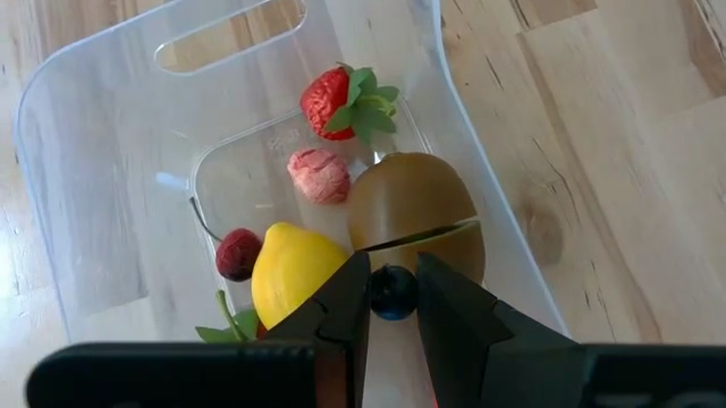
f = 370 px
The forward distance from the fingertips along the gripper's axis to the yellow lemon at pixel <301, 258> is 2.7 centimeters.
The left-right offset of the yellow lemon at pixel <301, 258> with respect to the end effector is 3.5 centimeters to the left.
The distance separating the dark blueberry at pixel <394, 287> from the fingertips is 1.3 centimeters.
